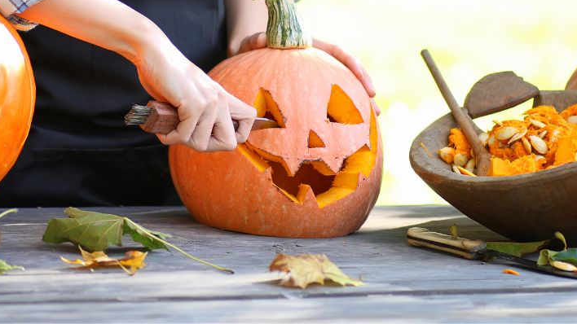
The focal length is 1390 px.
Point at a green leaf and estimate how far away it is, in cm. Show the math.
Position in the image: (107, 233)
Edges: (46, 223), (232, 270)
Span in the image = √((232 − 46)² + (270 − 223)²) = 192 px
Physical span ≈ 18.6 cm
Distance = focal length × physical span / span in the image = 1390 × 18.6 / 192 = 134.7 cm
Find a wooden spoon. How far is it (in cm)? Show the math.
Position in the image: (461, 118)
Edges: (424, 50), (487, 173)
Span in the image = √((487 − 424)² + (173 − 50)²) = 138 px
Physical span ≈ 15.3 cm
Distance = focal length × physical span / span in the image = 1390 × 15.3 / 138 = 154.1 cm
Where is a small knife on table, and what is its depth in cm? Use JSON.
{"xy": [482, 251], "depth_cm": 136.2}
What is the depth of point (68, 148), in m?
1.675
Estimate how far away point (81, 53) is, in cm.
165.0
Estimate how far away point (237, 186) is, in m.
1.497
